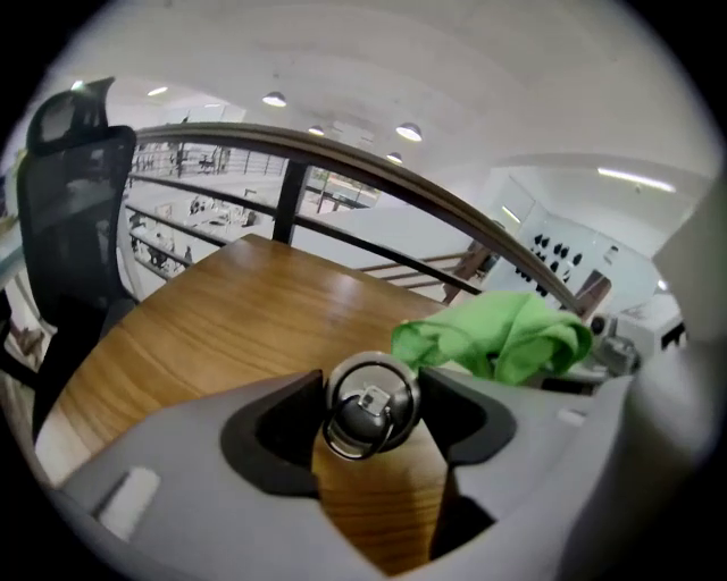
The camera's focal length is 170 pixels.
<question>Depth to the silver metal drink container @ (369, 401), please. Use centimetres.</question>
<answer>9.2 centimeters</answer>
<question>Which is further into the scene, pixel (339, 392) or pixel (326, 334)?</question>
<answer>pixel (326, 334)</answer>
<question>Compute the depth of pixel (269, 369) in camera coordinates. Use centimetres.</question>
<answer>18.1 centimeters</answer>
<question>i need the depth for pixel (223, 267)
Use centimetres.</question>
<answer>27.2 centimeters</answer>
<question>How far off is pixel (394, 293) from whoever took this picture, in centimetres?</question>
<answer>44.0 centimeters</answer>
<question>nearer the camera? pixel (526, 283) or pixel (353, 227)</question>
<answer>pixel (353, 227)</answer>
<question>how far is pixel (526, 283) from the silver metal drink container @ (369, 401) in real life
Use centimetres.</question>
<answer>394.2 centimeters</answer>
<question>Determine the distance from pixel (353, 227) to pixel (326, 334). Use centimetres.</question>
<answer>183.0 centimeters</answer>
